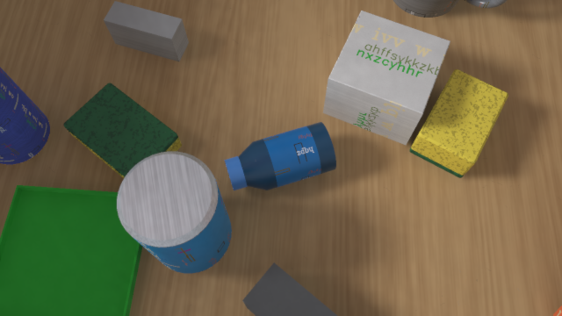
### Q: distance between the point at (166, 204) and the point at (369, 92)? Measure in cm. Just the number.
21

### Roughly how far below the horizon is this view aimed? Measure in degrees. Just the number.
66

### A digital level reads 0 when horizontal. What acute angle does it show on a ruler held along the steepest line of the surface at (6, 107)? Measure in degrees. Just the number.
90

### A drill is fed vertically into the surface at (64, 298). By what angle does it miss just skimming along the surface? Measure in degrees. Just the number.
90

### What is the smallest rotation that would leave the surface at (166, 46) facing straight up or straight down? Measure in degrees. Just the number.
90

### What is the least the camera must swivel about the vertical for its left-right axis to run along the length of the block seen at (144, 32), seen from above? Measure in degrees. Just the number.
18

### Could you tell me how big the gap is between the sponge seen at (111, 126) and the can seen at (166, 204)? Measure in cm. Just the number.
3

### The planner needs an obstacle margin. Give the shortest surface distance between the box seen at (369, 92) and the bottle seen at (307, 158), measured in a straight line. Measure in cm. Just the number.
3

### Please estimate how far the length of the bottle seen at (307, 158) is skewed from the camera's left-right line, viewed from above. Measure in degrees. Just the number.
18

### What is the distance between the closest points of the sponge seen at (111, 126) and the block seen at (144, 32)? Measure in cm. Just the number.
6

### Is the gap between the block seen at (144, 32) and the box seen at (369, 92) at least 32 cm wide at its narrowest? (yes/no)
No.

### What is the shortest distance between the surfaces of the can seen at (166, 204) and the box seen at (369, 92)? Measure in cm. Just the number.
14

